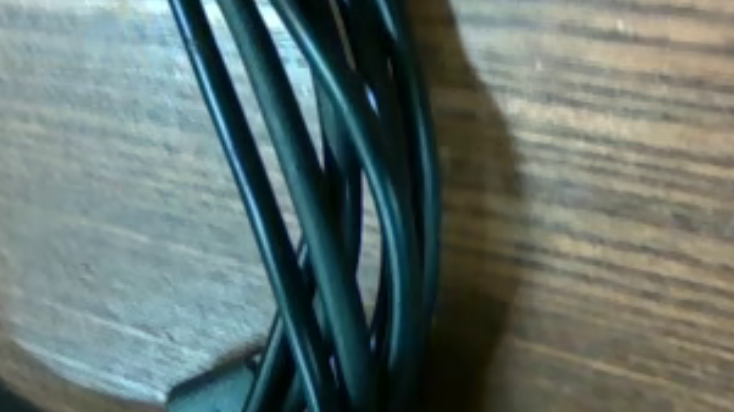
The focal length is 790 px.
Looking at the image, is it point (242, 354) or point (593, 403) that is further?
point (242, 354)

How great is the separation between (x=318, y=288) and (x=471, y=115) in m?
0.026

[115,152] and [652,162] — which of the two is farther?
[115,152]

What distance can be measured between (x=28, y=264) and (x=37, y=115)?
0.080ft

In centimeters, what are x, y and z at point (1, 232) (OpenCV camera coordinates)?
(-6.0, 0.4, 12.8)

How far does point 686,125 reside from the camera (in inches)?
3.20

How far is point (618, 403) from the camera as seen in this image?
0.089 m

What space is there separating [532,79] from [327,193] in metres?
0.026

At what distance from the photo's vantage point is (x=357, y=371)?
0.284 feet

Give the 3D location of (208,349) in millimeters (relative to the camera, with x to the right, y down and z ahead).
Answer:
(-23, 21, 113)

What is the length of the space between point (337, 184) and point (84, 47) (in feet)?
0.164

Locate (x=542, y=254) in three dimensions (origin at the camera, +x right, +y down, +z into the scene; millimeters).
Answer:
(20, 5, 90)

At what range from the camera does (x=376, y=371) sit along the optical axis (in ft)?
0.297

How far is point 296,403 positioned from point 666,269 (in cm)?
4.6

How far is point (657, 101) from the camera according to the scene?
8.2 cm

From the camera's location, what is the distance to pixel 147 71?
110mm

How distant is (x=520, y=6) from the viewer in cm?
8.6

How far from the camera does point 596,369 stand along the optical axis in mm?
89

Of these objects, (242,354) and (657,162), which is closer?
(657,162)

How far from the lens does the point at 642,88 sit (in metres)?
0.082
